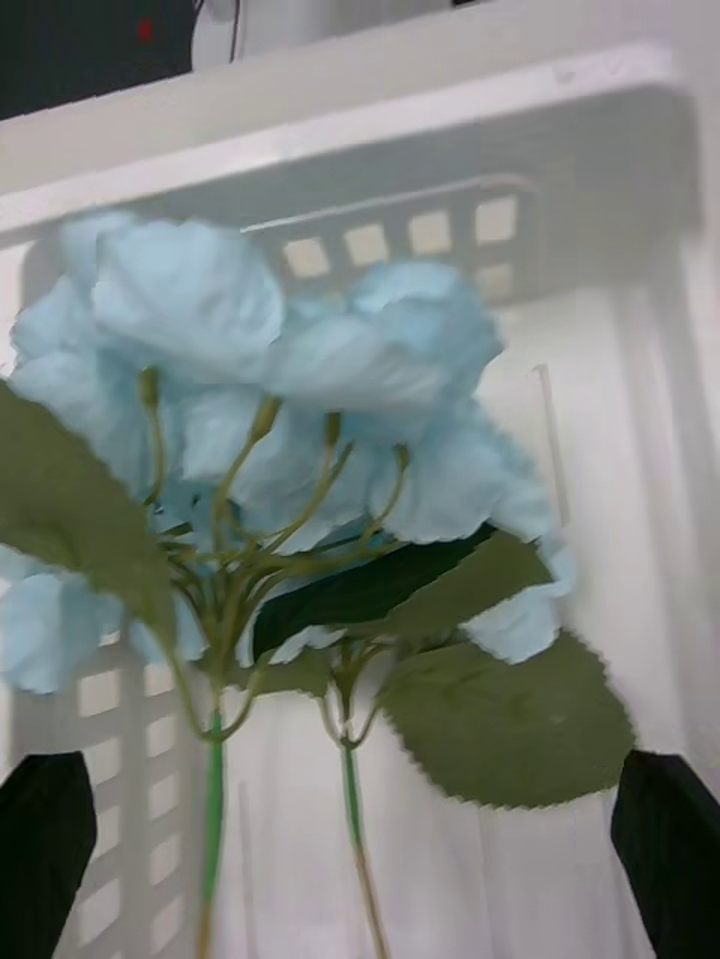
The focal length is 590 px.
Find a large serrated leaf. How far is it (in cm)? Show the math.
Pixel: (558, 724)
Opposite edges: (404, 741), (621, 705)
Apparent size = sqrt((621 - 404)**2 + (741 - 705)**2) = 220 px
Actual size ~ 9.1 cm
Depth = focal length * actual size / apparent size = 590 * 9.1 / 220 = 24.4 cm
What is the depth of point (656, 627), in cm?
24.5
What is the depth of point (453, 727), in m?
0.247
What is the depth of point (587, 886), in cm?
23.6
